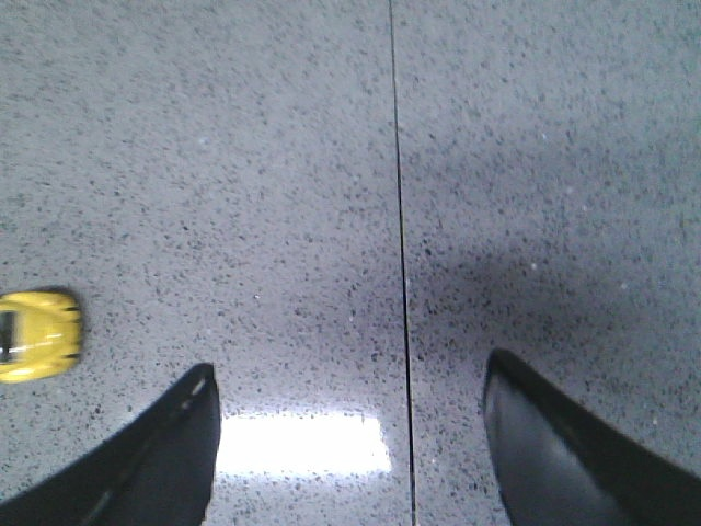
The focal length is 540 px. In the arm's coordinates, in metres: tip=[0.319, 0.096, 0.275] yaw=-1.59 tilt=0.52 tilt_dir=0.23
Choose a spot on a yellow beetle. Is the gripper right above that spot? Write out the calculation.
Yellow beetle: at (39, 320)
Where the gripper would land: (403, 357)
Offset right in the picture ≈ -0.184 m
Offset up in the picture ≈ 0.022 m
Picture right, in the arm's axes = (cos(yaw), sin(yaw)) = (cos(-1.59), sin(-1.59)) = (-0.019, -1.000)
Picture up, in the arm's axes = (-sin(yaw), cos(yaw)) = (1.000, -0.019)
Move = offset right · picture right + offset up · picture up = -0.184 · (-0.019, -1.000) + 0.022 · (1.000, -0.019) = (0.025, 0.184) m
New position = tip + move = (0.319, 0.096) + (0.025, 0.184) = (0.344, 0.280) m
Length of the move = √(0.025² + 0.184²) = 0.186 m
Lined up (within 0.02 m)? 0.186 ≥ 0.02, so no
